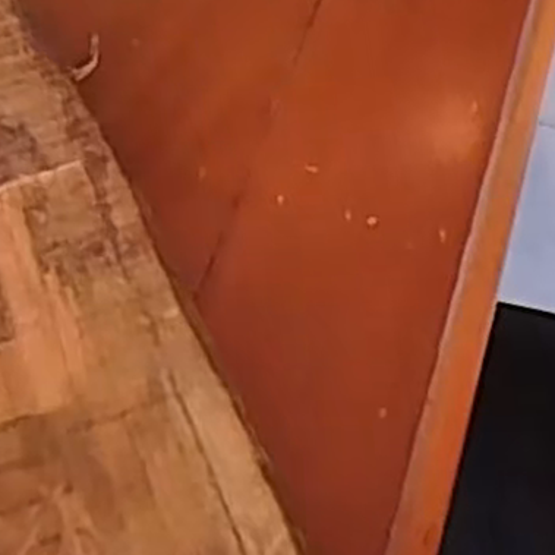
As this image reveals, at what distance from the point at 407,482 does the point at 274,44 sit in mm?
147

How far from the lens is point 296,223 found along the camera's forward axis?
306mm

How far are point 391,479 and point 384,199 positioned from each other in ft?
0.27

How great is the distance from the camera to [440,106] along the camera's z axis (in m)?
0.33

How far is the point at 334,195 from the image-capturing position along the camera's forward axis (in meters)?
0.31

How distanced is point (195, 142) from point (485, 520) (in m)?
0.15

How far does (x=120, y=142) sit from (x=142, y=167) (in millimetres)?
12

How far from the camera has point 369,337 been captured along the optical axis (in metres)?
0.29

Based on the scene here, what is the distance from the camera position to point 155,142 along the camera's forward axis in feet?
1.04

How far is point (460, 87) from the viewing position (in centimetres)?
33.7

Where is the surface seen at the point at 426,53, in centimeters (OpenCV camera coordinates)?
(4.8, -7.3, 34.5)

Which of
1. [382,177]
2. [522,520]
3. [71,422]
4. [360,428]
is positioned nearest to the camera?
[71,422]

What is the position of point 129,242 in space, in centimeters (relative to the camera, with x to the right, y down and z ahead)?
(-3.5, -0.8, 25.3)

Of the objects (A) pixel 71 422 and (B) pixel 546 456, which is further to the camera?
(B) pixel 546 456

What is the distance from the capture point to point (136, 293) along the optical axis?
0.805 ft

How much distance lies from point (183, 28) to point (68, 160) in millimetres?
99

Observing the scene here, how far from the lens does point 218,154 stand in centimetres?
31.7

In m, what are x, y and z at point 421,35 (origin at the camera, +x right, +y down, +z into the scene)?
(0.047, -0.079, 0.348)

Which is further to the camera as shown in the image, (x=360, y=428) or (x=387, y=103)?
(x=387, y=103)

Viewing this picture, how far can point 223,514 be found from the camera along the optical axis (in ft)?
0.73

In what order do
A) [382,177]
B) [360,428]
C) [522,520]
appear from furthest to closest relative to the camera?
[522,520] > [382,177] > [360,428]

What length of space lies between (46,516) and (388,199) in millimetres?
142

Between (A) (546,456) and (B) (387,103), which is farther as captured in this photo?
(A) (546,456)
